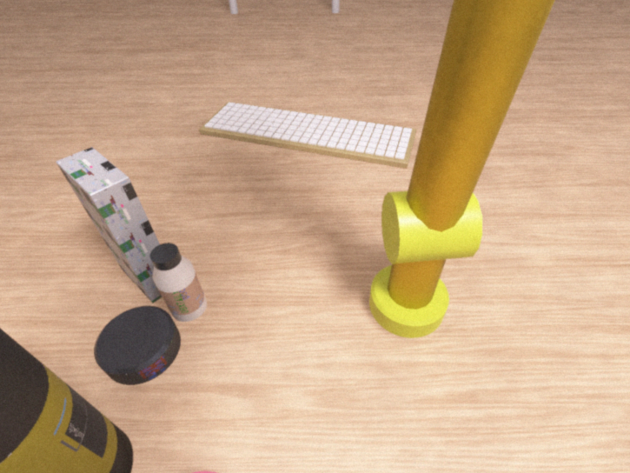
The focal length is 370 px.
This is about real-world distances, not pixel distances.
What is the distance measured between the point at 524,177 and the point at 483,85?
51.0 cm

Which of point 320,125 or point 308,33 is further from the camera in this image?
point 308,33

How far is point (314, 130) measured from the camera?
759mm

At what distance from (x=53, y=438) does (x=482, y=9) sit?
381 mm

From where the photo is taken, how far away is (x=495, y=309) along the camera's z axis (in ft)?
1.546

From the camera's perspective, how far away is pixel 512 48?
8.43 inches

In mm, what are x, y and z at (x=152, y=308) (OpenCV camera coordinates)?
(-192, 85, 443)

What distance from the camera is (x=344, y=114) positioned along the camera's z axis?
2.758ft

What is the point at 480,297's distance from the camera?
0.484 m

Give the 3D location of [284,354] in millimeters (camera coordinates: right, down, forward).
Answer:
(-35, 138, 435)

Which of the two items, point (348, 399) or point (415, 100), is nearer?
point (348, 399)

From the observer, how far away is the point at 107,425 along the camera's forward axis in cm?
32.9

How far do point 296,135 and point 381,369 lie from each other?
19.52 inches

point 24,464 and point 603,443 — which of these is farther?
point 603,443

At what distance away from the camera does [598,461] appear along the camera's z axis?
34.9 cm

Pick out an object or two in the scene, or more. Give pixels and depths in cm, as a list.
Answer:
- can [137,345]: 40.9 cm
- bottle [177,283]: 41.9 cm
- box [115,214]: 38.9 cm
- keyboard [313,133]: 75.7 cm

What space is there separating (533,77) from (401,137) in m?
0.513

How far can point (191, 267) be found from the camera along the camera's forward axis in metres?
0.435
